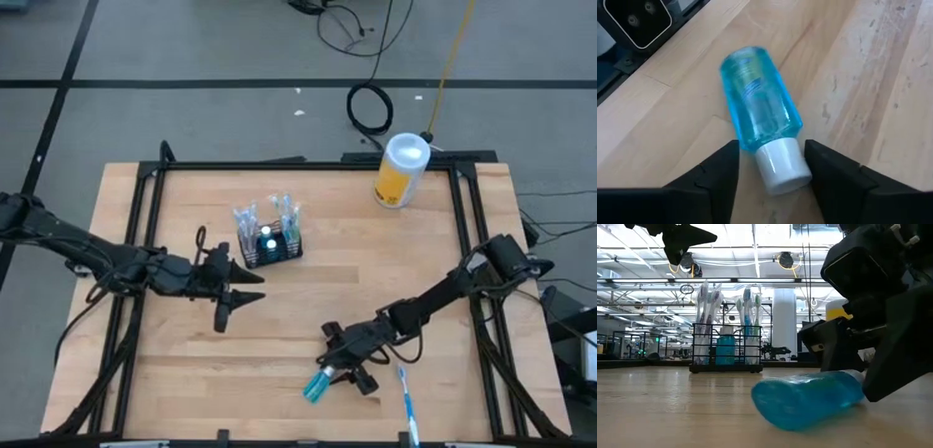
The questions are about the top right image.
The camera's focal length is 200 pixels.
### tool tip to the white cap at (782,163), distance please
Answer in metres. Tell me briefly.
It measures 0.019 metres.

